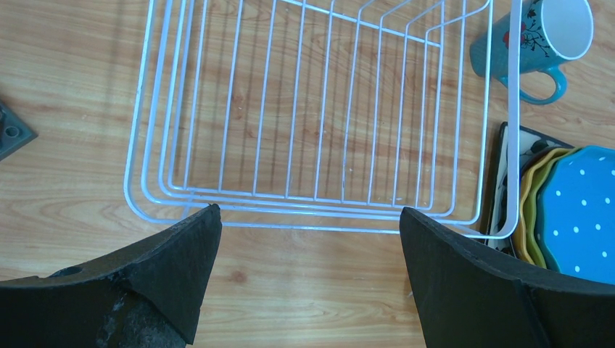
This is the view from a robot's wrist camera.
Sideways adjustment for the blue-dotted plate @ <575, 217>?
31.6 cm right.
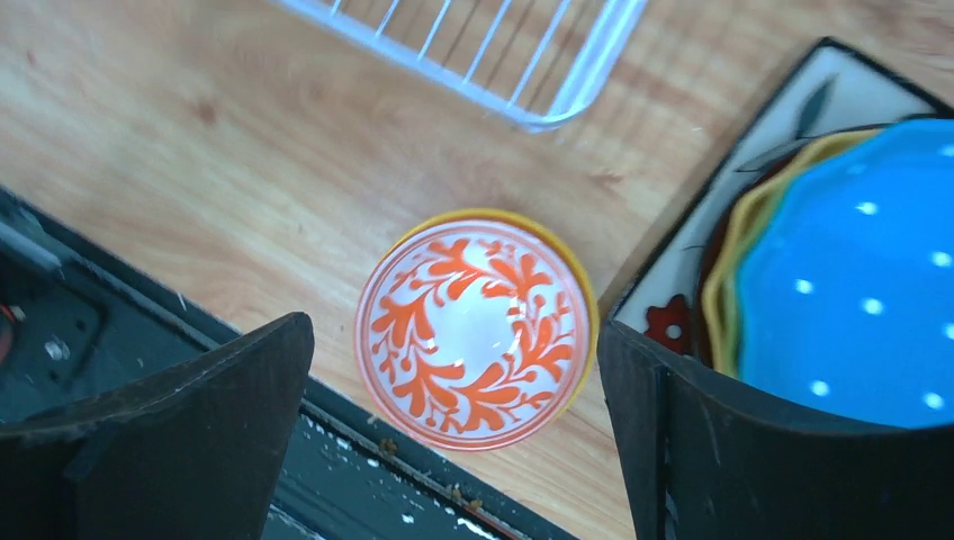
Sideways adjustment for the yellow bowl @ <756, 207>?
14.7 cm right.
